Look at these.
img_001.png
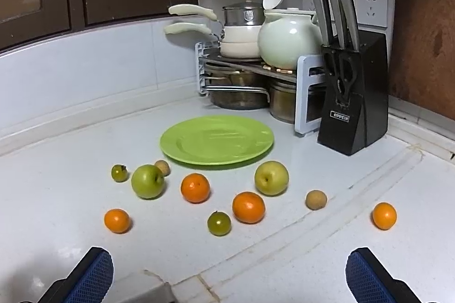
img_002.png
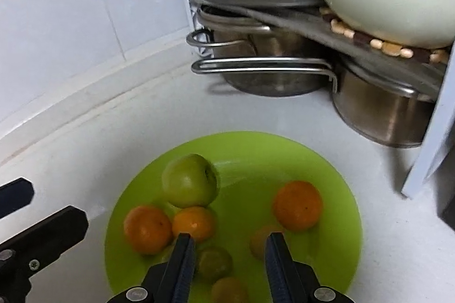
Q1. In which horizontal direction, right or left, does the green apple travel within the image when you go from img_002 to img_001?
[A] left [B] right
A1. [B]

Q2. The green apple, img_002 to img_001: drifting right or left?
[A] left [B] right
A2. [B]

